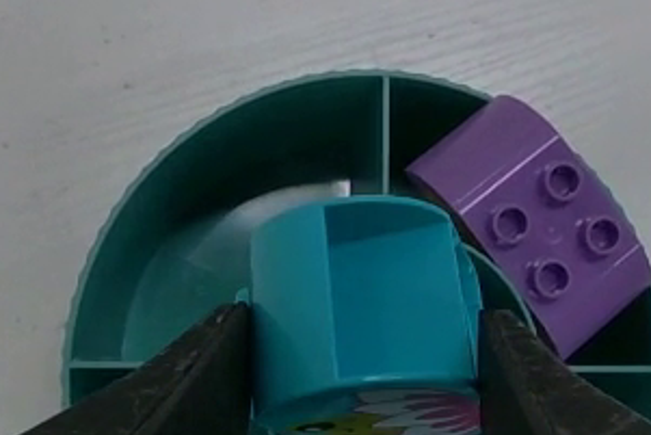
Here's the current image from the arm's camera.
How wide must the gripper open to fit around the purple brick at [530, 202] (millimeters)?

That'd be about 32mm.

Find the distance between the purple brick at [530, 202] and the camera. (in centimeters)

Depth: 20.0cm.

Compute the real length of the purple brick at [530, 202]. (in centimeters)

About 5.9cm.

